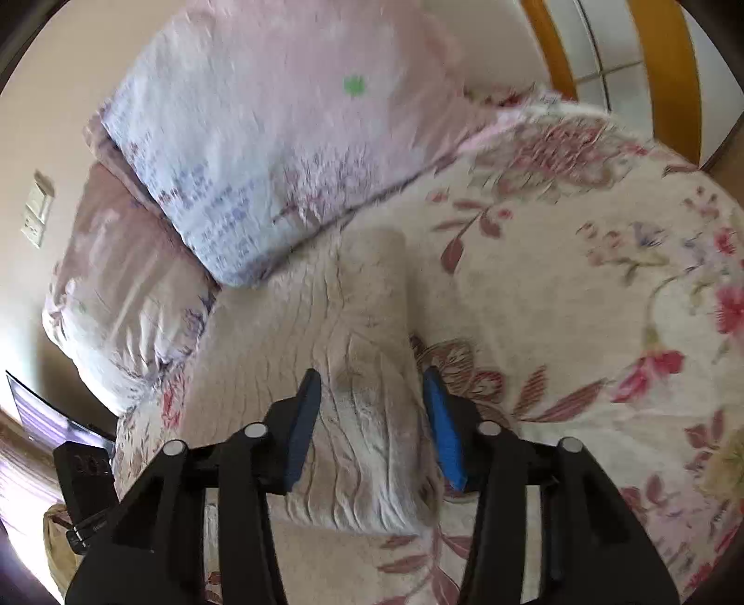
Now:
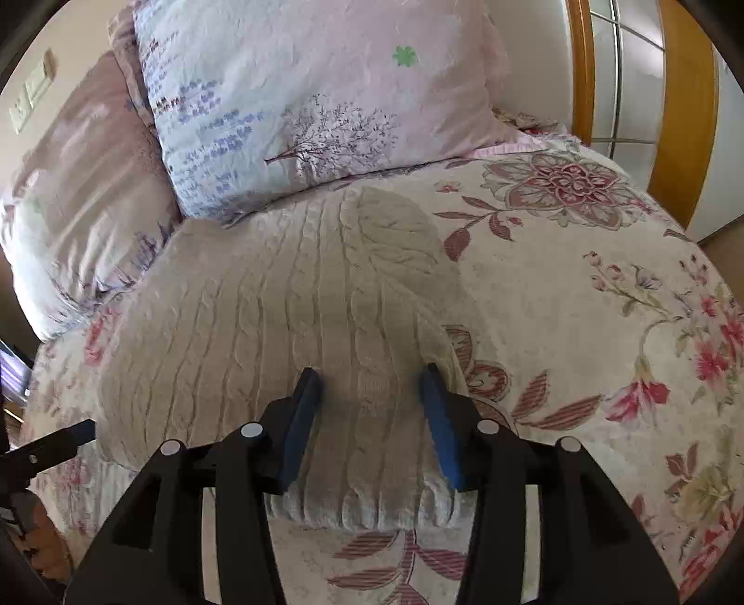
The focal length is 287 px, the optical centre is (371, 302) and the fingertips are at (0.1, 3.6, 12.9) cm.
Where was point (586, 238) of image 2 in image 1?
[579, 208]
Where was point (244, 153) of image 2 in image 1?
[251, 220]
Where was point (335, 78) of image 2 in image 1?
[302, 130]
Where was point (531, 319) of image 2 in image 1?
[527, 315]
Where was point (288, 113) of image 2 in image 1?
[274, 175]
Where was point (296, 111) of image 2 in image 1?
[281, 171]
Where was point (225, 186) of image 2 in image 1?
[245, 252]
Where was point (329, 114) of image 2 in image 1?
[311, 163]
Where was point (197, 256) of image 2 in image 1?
[232, 324]
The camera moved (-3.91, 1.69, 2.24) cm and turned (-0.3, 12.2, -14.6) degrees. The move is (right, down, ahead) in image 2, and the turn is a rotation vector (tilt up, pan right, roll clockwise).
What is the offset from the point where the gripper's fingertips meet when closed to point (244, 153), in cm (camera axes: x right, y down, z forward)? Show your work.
In image 1: (251, 220)
Lens distortion: too large to triangulate
Depth by eye ≈ 24.7 cm
Right of the camera ≈ -13.1 cm
Down from the camera ≈ -15.4 cm
From the fingertips = (right, down, depth) - fingertips = (-13.1, -15.4, 24.7) - (0.1, 3.6, 12.9) = (-13.2, -19.0, 11.8) cm
Between the fingers? no
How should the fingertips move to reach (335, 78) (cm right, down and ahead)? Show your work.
In image 1: (302, 130)
Lens distortion: too large to triangulate
Depth by eye ≈ 20.3 cm
Right of the camera ≈ -3.4 cm
Down from the camera ≈ -20.7 cm
From the fingertips = (right, down, depth) - fingertips = (-3.4, -20.7, 20.3) - (0.1, 3.6, 12.9) = (-3.5, -24.3, 7.4) cm
Between the fingers? no
